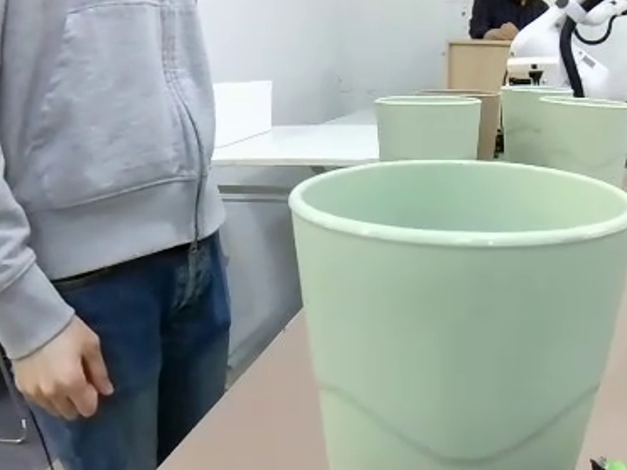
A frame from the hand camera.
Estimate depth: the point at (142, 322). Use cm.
67.6

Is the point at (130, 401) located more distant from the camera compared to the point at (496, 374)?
Yes

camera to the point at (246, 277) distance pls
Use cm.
238.2

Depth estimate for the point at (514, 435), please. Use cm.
13.2

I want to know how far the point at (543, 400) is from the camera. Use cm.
12.9

